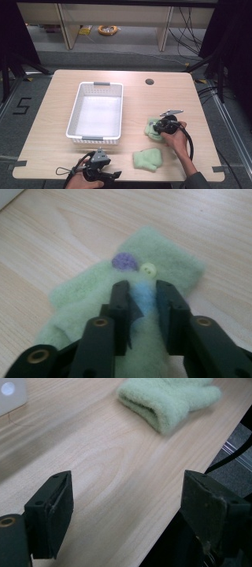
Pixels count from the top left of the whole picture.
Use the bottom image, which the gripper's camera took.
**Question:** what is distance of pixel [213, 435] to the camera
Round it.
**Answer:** About 18 cm

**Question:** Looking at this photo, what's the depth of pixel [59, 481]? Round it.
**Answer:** About 8 cm

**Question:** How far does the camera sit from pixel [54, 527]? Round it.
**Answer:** About 7 cm

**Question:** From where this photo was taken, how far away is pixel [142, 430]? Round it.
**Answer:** About 16 cm

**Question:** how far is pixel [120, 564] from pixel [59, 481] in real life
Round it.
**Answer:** About 6 cm

